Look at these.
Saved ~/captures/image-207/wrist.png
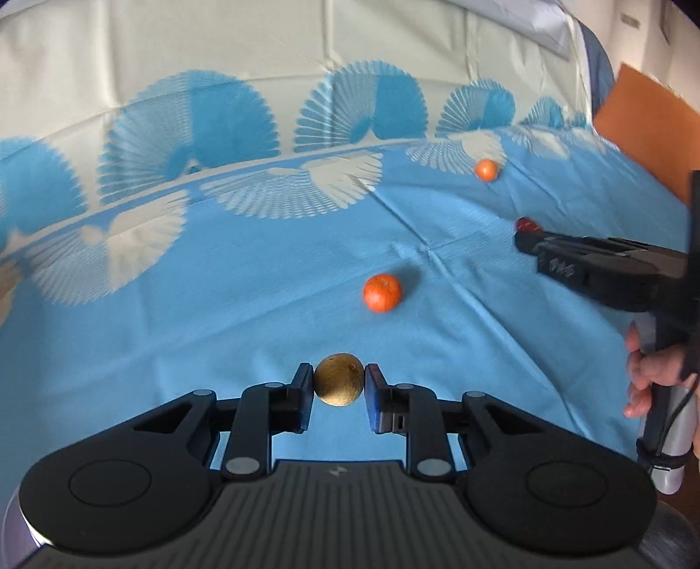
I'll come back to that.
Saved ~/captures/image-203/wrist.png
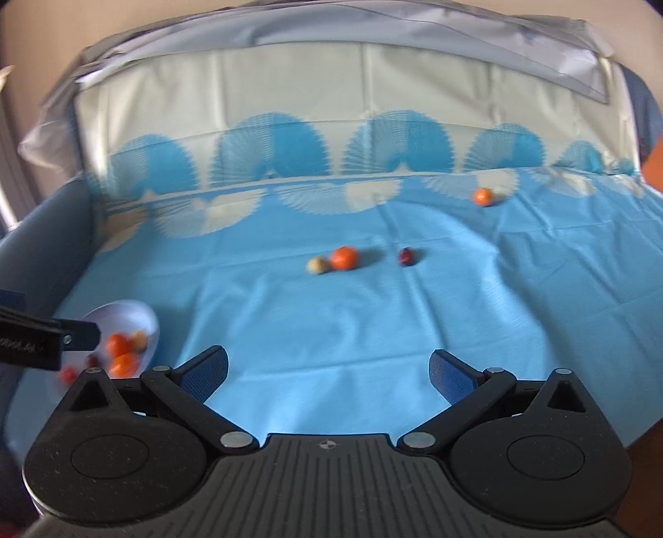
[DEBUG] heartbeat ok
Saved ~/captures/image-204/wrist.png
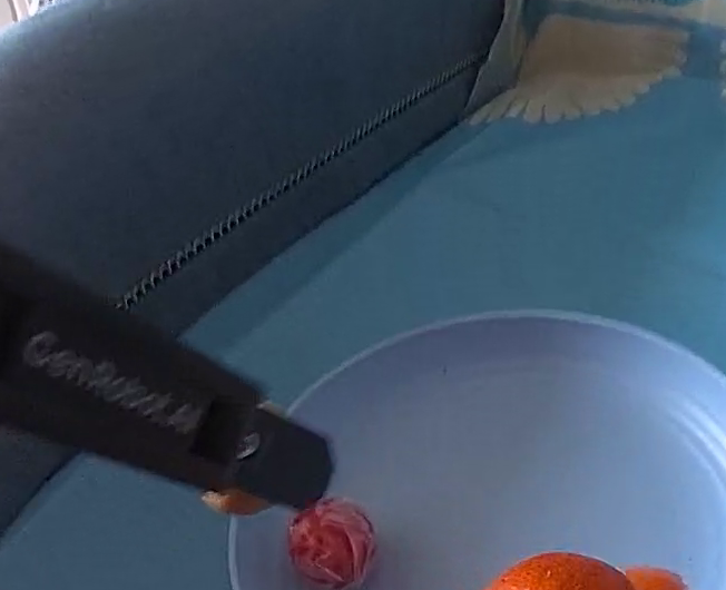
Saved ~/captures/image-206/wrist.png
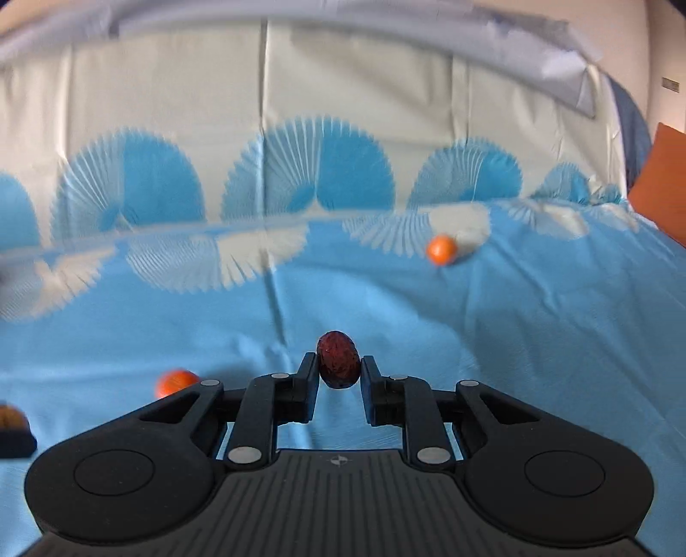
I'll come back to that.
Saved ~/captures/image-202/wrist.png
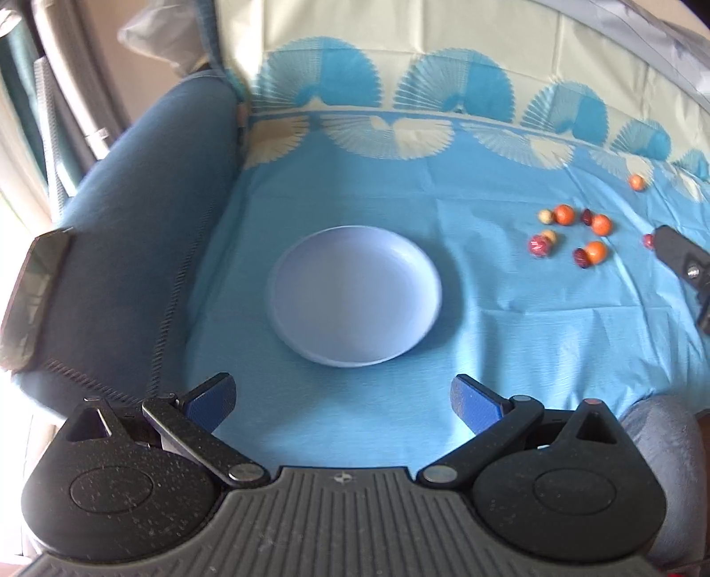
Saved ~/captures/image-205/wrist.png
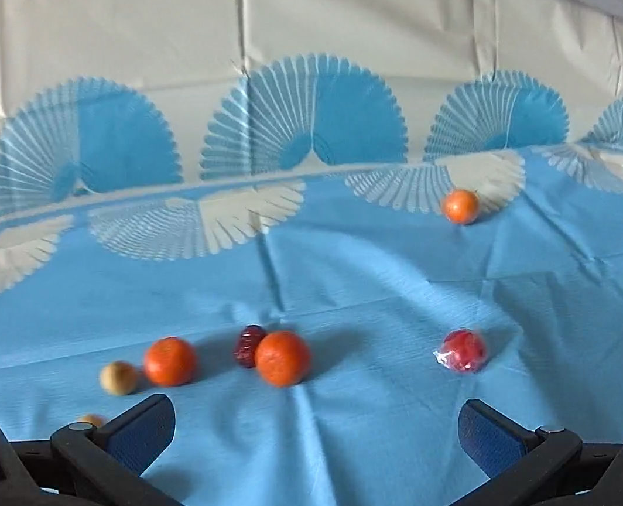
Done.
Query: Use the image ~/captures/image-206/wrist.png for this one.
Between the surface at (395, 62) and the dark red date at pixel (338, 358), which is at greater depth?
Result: surface at (395, 62)
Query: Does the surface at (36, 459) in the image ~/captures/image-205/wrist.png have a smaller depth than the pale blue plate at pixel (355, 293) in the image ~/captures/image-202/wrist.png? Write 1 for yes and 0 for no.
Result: 1
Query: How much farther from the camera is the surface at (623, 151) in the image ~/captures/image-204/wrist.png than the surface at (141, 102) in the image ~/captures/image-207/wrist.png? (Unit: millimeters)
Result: 178
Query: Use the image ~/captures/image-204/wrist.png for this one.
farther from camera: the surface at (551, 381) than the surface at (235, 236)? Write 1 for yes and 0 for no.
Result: 0
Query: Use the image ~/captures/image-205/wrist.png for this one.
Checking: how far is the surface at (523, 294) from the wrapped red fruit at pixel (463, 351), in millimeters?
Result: 110
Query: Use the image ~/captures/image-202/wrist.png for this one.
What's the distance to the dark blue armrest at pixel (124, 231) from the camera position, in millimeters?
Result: 295
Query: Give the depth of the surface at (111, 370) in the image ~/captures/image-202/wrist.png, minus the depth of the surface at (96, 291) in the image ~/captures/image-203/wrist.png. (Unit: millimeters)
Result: -215
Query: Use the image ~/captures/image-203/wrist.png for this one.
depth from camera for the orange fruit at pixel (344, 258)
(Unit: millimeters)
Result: 436
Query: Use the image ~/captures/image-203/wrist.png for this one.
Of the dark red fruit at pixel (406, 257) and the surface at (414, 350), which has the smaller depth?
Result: surface at (414, 350)
